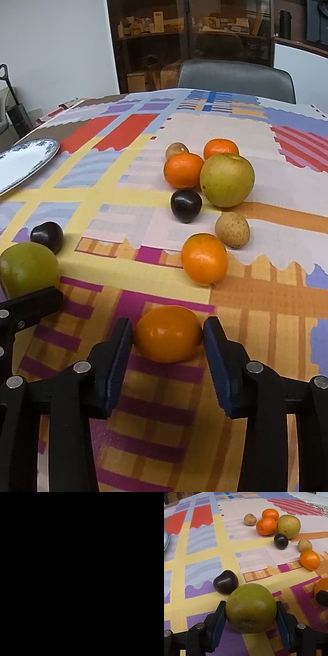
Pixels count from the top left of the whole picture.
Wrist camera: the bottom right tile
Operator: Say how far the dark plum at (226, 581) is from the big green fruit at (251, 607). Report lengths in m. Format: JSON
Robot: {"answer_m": 0.053}
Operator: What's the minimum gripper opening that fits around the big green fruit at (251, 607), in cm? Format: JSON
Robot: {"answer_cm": 4.5}
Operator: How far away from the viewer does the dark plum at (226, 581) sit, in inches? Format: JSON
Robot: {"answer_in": 5.2}
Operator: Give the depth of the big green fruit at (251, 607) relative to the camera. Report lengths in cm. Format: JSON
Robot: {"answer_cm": 9.0}
